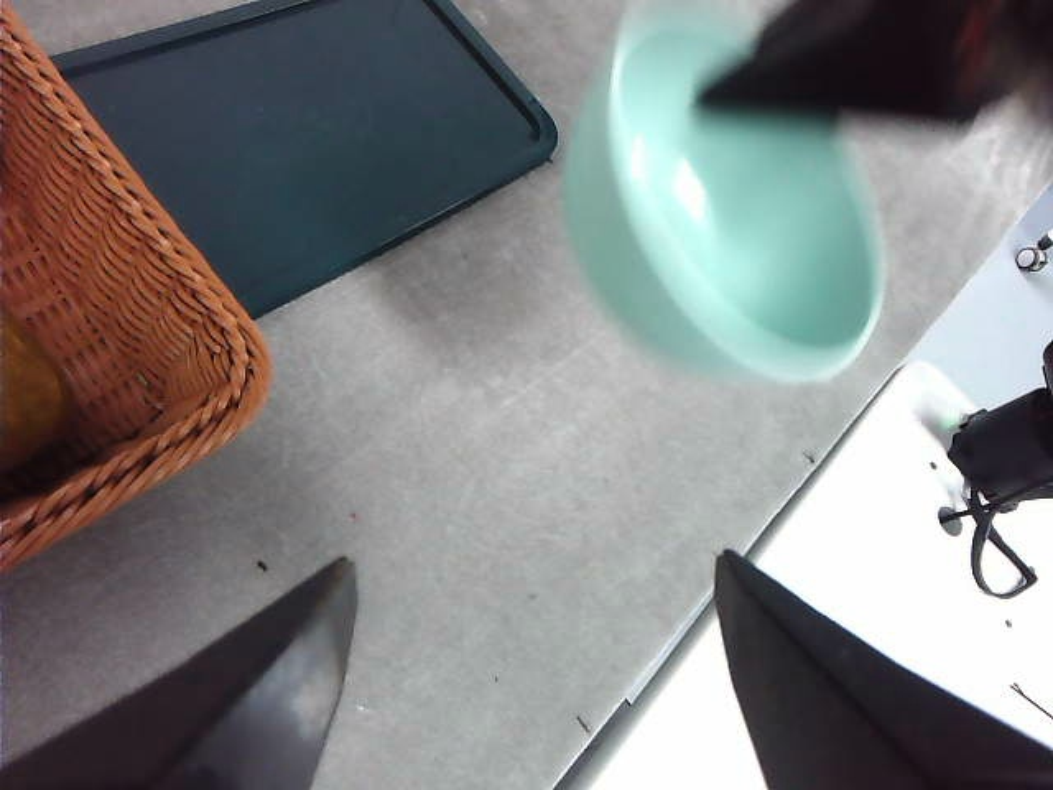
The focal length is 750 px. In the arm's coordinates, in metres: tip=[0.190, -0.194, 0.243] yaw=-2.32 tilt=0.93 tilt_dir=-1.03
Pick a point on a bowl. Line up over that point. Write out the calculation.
Bowl: at (739, 214)
Where the gripper would land: (358, 726)
Gap right in the picture: about 0.120 m
Gap up in the picture: about 0.190 m
Picture right, in the arm's axes = (cos(yaw), sin(yaw)) = (cos(-2.32), sin(-2.32)) = (-0.681, -0.732)
Picture up, in the arm's axes = (-sin(yaw), cos(yaw)) = (0.732, -0.681)
Move = gap right * picture right + gap up * picture up = 0.120 * (-0.681, -0.732) + 0.190 * (0.732, -0.681) = (0.057, -0.217) m
Goal = tip + move = (0.190, -0.194) + (0.057, -0.217) = (0.247, -0.411) m
Distance to move = sqrt(0.057^2 + (-0.217)^2) = 0.224 m
Lined up already (within 0.02 m)? 0.224 >= 0.02, so no
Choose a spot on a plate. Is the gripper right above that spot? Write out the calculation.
Plate: at (296, 134)
Where the gripper would land: (358, 726)
Gap right in the picture: about -0.068 m
Gap up in the picture: about 0.289 m
Picture right, in the arm's axes = (cos(yaw), sin(yaw)) = (cos(-2.32), sin(-2.32)) = (-0.681, -0.732)
Picture up, in the arm's axes = (-sin(yaw), cos(yaw)) = (0.732, -0.681)
Move = gap right * picture right + gap up * picture up = -0.068 * (-0.681, -0.732) + 0.289 * (0.732, -0.681) = (0.258, -0.147) m
Goal = tip + move = (0.190, -0.194) + (0.258, -0.147) = (0.448, -0.341) m
Distance to move = sqrt(0.258^2 + (-0.147)^2) = 0.297 m
Lined up (within 0.02 m)? 0.297 >= 0.02, so no
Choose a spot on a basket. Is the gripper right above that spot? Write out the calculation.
Basket: at (115, 313)
Where the gripper would land: (358, 726)
Gap right in the picture: about -0.121 m
Gap up in the picture: about 0.150 m
Picture right, in the arm's axes = (cos(yaw), sin(yaw)) = (cos(-2.32), sin(-2.32)) = (-0.681, -0.732)
Picture up, in the arm's axes = (-sin(yaw), cos(yaw)) = (0.732, -0.681)
Move = gap right * picture right + gap up * picture up = -0.121 * (-0.681, -0.732) + 0.150 * (0.732, -0.681) = (0.192, -0.014) m
Goal = tip + move = (0.190, -0.194) + (0.192, -0.014) = (0.382, -0.208) m
Distance to move = sqrt(0.192^2 + (-0.014)^2) = 0.193 m
Lined up (within 0.02 m)? 0.193 >= 0.02, so no
